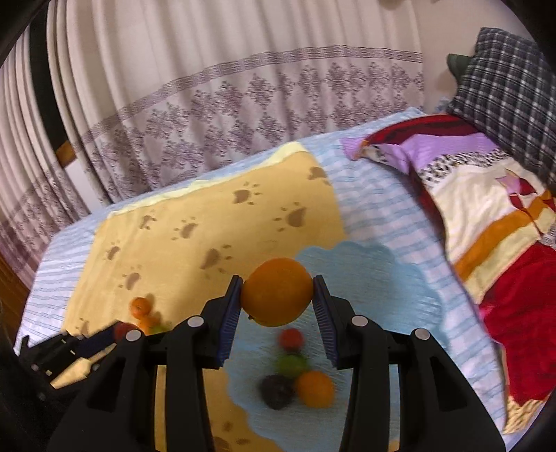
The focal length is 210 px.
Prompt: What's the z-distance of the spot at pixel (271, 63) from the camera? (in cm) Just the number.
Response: 57.0

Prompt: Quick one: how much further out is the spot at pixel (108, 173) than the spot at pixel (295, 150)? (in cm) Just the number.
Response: 25.8

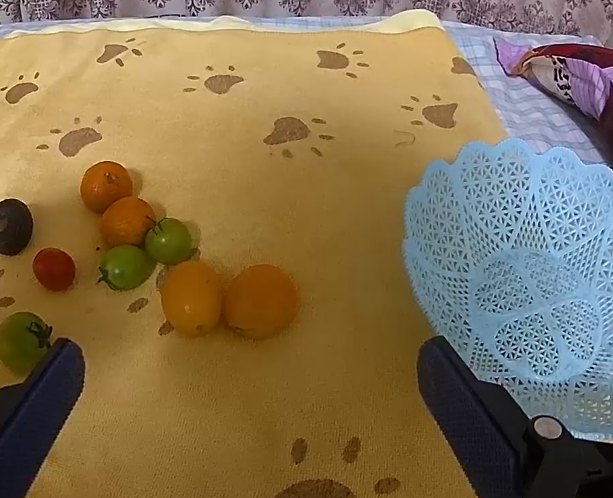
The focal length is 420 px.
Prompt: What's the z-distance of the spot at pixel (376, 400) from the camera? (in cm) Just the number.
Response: 20.1

